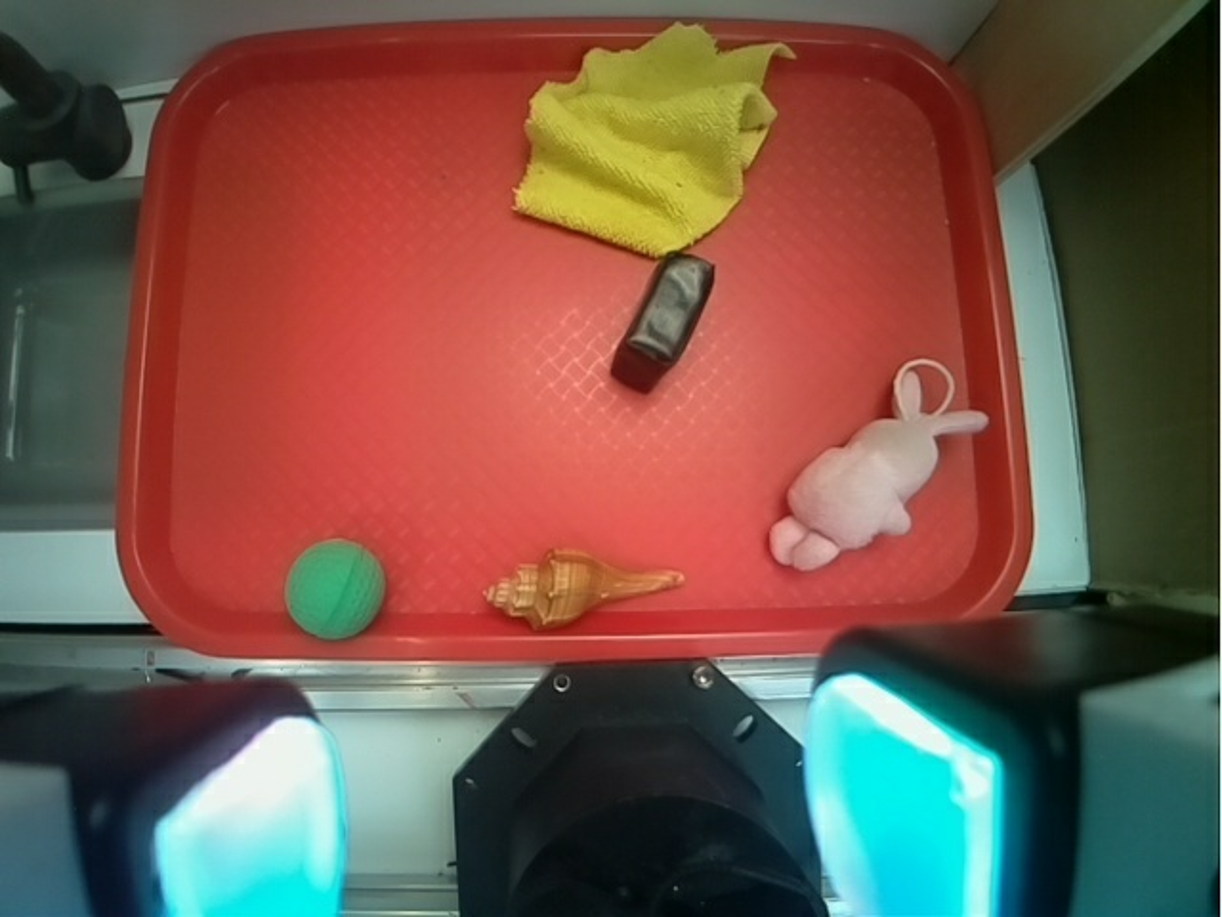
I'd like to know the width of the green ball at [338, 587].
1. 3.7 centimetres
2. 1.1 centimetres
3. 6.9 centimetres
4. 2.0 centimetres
1
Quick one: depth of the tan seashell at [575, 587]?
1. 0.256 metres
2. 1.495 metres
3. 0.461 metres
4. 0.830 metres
1
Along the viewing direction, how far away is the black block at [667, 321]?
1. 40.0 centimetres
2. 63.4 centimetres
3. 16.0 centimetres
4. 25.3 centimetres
4
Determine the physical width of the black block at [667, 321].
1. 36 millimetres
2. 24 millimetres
2
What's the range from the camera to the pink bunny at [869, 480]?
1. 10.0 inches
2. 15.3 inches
1
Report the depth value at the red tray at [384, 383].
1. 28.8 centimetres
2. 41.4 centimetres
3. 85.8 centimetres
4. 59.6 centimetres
1
